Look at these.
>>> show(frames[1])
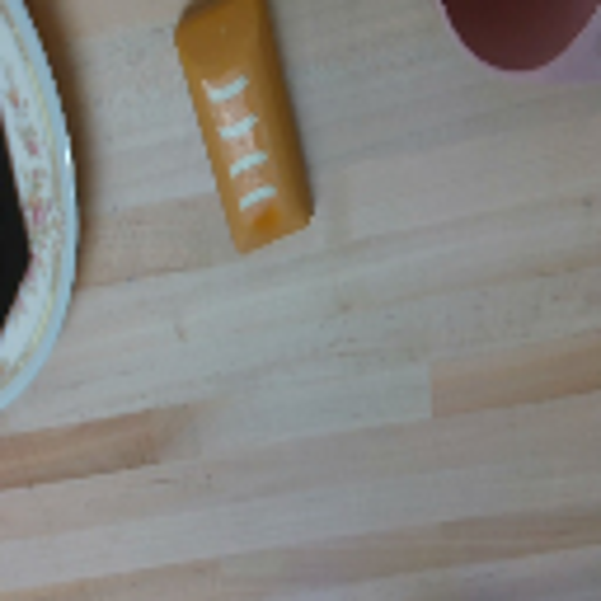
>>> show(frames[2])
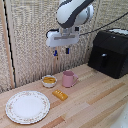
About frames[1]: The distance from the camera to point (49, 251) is 30 cm.
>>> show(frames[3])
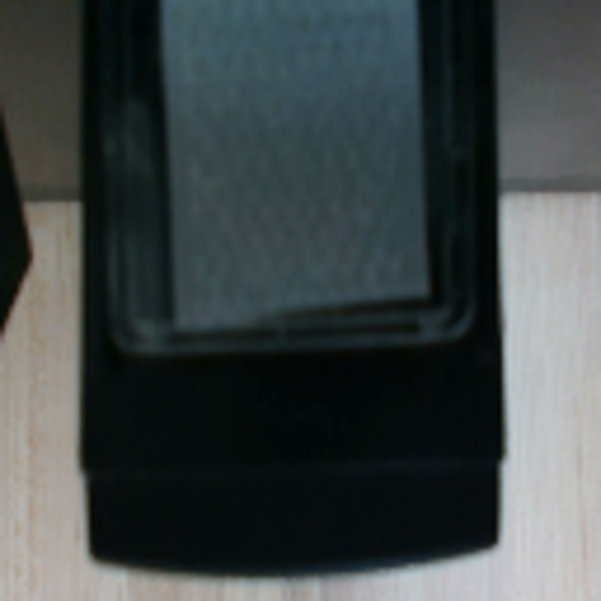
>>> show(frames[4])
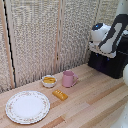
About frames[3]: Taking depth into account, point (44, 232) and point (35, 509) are 7 cm apart.
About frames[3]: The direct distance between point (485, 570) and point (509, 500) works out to 2 cm.
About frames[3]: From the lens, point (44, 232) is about 21 cm away.
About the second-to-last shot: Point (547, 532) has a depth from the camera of 21 cm.
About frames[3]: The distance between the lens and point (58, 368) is 21 cm.
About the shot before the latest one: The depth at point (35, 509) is 21 cm.
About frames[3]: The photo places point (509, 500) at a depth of 21 cm.
